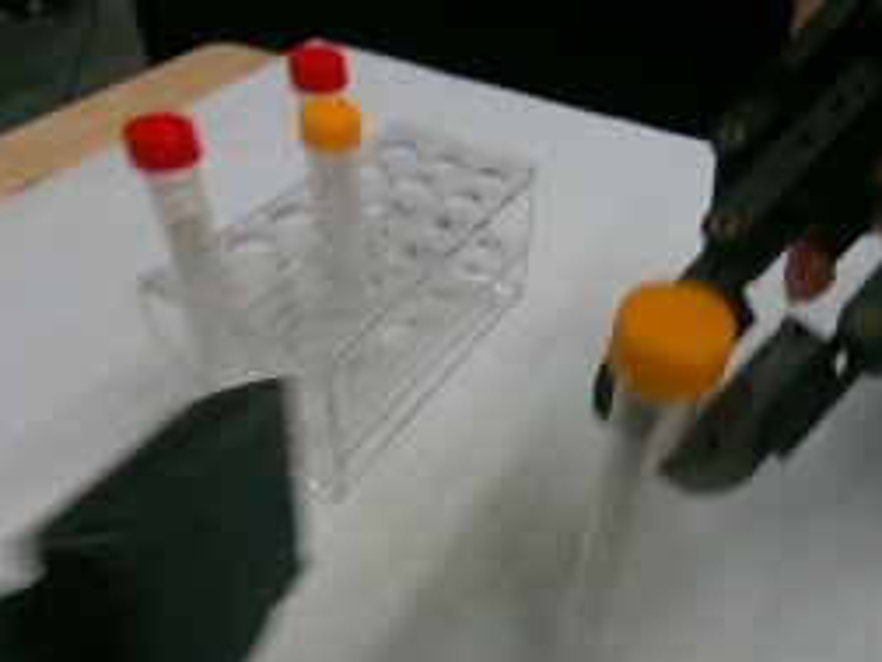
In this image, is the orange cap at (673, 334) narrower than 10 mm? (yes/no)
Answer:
no
